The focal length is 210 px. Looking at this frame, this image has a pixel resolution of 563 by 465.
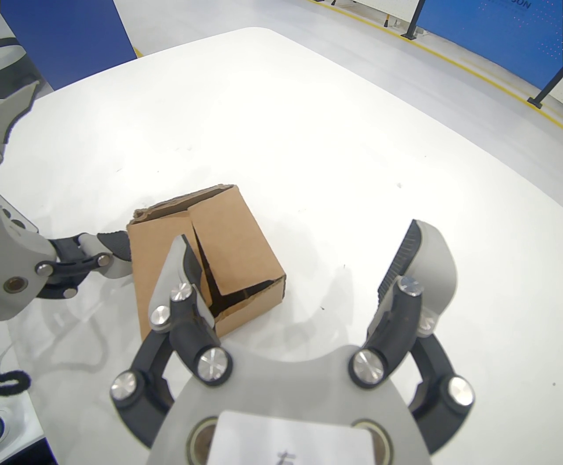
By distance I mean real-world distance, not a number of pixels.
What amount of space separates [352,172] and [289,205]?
10.1 centimetres

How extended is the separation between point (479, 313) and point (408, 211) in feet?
0.412

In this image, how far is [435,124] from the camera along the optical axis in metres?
0.353

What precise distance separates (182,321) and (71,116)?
422 millimetres

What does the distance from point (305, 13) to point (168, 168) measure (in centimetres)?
354.7

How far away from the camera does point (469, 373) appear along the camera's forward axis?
0.568 feet

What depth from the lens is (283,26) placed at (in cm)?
232.6

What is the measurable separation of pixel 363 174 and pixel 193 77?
34.6 centimetres

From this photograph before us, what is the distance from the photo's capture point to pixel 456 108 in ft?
5.555

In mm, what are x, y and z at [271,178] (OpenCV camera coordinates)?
(-18, -53, 264)

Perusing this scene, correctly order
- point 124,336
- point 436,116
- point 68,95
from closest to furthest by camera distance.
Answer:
point 124,336, point 68,95, point 436,116

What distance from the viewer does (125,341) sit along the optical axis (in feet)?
0.544

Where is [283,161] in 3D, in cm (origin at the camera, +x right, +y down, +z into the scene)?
(-0.4, -7.9, 28.0)

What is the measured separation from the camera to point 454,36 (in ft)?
6.983

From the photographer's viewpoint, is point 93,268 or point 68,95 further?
point 68,95

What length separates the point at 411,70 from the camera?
1.985 metres

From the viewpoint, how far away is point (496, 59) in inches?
76.77

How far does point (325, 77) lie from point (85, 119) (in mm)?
415

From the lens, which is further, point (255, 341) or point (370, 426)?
point (255, 341)

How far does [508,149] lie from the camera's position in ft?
4.844

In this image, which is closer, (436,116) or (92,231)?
(92,231)

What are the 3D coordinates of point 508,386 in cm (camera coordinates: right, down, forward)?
(19.8, 14.8, 16.8)

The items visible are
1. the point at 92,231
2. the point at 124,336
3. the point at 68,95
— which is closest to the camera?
the point at 124,336
